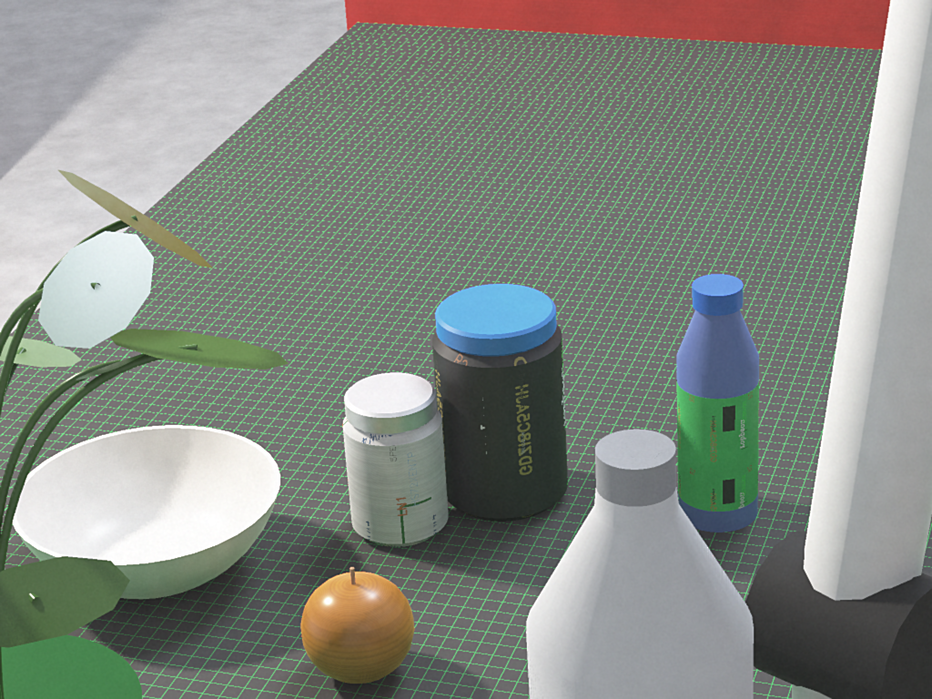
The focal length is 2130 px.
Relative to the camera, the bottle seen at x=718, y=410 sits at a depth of 127 centimetres.
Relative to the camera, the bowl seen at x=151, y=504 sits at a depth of 136 centimetres.
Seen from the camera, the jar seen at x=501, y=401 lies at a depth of 129 centimetres.
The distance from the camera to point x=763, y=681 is 118 centimetres.
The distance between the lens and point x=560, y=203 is 178 centimetres.
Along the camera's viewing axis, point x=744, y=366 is 127 centimetres out.
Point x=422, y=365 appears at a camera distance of 154 centimetres.
